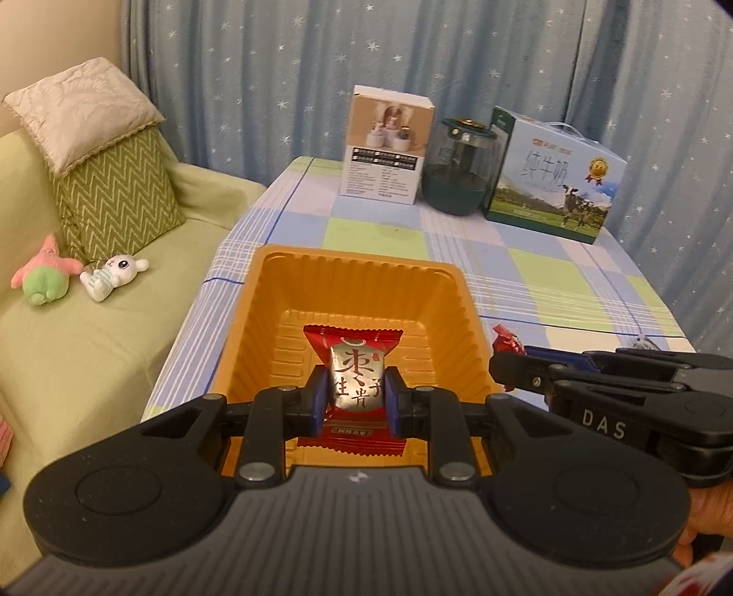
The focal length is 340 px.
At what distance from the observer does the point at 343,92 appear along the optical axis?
2.724ft

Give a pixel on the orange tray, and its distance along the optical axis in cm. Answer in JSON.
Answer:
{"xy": [275, 294], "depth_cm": 34.3}

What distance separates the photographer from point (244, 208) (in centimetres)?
100.8

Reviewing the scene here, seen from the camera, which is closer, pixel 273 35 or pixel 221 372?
pixel 221 372

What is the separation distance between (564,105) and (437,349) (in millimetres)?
659

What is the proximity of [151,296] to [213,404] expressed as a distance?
0.852 m

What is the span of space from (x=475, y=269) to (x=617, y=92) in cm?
61.6

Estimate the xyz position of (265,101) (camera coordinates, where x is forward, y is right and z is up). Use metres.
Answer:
(0.935, -0.290, 0.594)

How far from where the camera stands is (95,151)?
2.263 feet

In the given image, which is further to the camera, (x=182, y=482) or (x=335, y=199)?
(x=335, y=199)

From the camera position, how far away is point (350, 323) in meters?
0.366

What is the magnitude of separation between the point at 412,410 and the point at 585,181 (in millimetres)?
654

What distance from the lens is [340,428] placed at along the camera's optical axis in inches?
5.55

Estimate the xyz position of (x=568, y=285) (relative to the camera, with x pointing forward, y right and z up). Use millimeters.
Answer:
(482, 343, 6)

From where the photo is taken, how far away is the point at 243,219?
485mm

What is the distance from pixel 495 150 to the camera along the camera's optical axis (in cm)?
52.5

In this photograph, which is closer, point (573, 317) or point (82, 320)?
point (573, 317)

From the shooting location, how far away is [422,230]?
1.757ft
